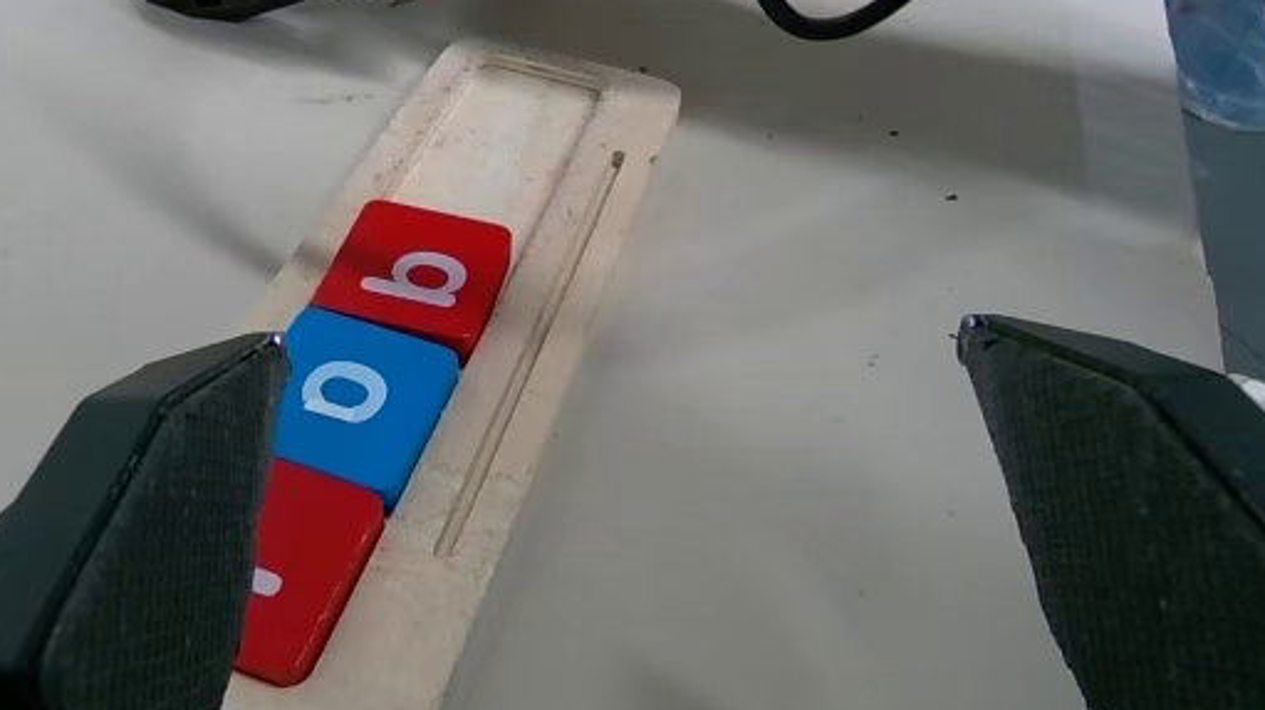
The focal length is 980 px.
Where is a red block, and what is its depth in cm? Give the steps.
Pixel: (419, 273)
Endpoints: (345, 241), (495, 299)
Span in the image = √((495 − 345)² + (299 − 241)²) = 161 px
Real span ≈ 3.2 cm
Distance = focal length × real span / span in the image = 980 × 3.2 / 161 = 19.5 cm
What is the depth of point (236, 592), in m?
0.086
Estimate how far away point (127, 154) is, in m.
0.220
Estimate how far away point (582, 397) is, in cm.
18.1
